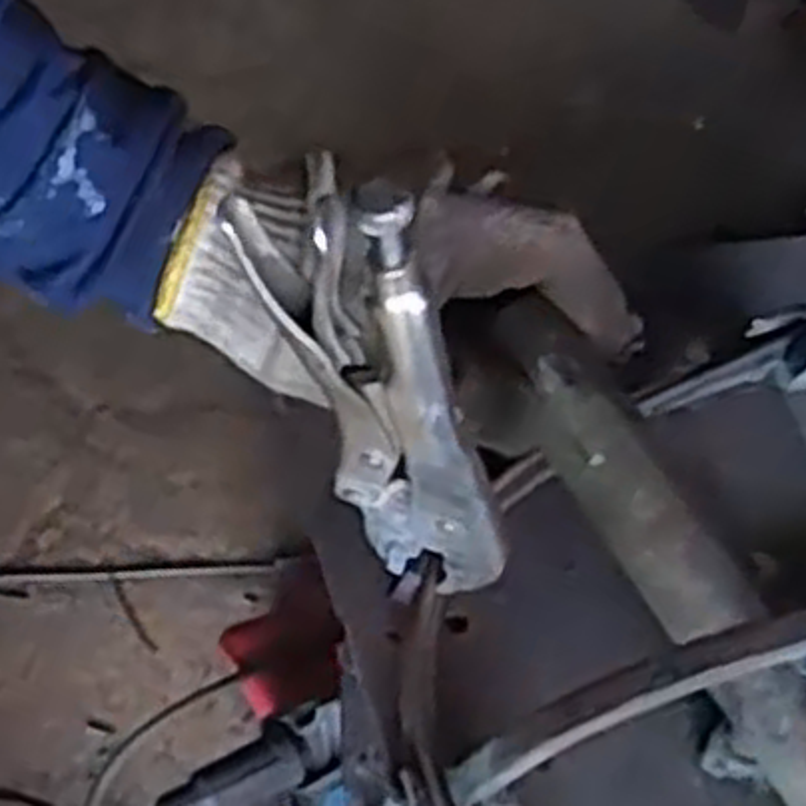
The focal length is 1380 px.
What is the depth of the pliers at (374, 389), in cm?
36.3
